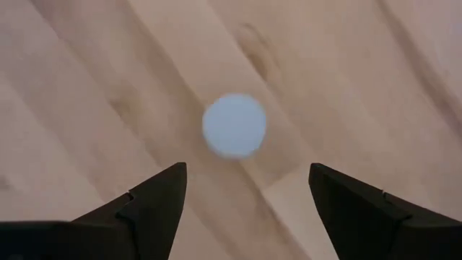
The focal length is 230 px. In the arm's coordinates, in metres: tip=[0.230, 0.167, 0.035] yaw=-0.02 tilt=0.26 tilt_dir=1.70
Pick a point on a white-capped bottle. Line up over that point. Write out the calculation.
White-capped bottle: pixel (234, 125)
Spot straight below the gripper: (248, 152)
Offset right in the image: about -0.008 m
Offset up in the image: about 0.023 m
Image right, in the arm's axes = (cos(yaw), sin(yaw)) = (cos(-0.02), sin(-0.02)) = (1.000, -0.020)
Image up, in the arm's axes = (-sin(yaw), cos(yaw)) = (0.020, 1.000)
Move = offset right * image right + offset up * image up = -0.008 * (1.000, -0.020) + 0.023 * (0.020, 1.000) = (-0.008, 0.023) m
Goal = tip + move = (0.230, 0.167) + (-0.008, 0.023) = (0.222, 0.190) m
Length of the move = sqrt((-0.008)^2 + 0.023^2) = 0.024 m
Lined up before the move (within 0.02 m)? 0.024 >= 0.02, so no
